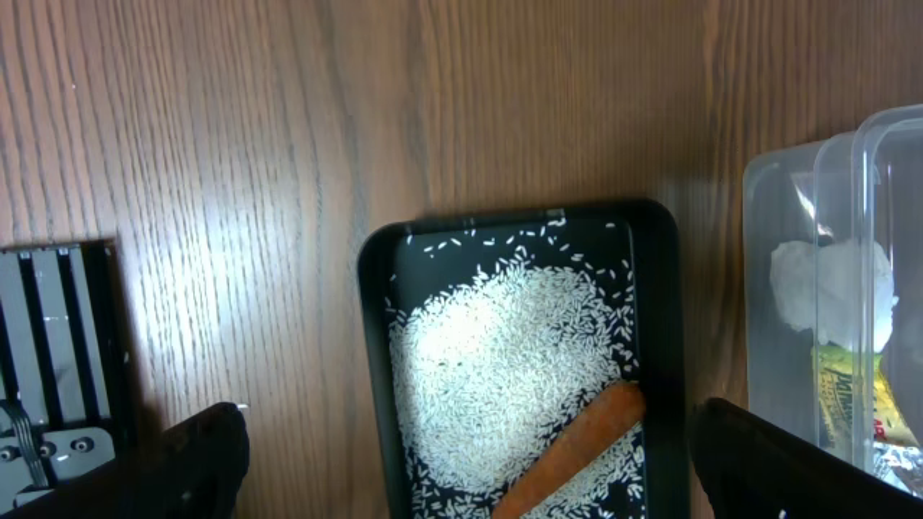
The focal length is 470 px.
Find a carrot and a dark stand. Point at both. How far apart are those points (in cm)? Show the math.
Carrot: at (577, 444), depth ≈ 30.2 cm
Dark stand: at (58, 361), depth ≈ 26.3 cm
Difference across the image ≈ 31.0 cm
Depth difference = 30.2 − 26.3 = 3.9 cm
Total distance = √(difference across the image² + depth difference²) = √(31.0² + 3.9²) = 31.2 cm
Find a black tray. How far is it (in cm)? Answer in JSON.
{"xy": [372, 361], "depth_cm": 29.8}
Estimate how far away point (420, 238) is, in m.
0.298
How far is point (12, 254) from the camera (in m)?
0.256
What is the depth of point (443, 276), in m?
0.302
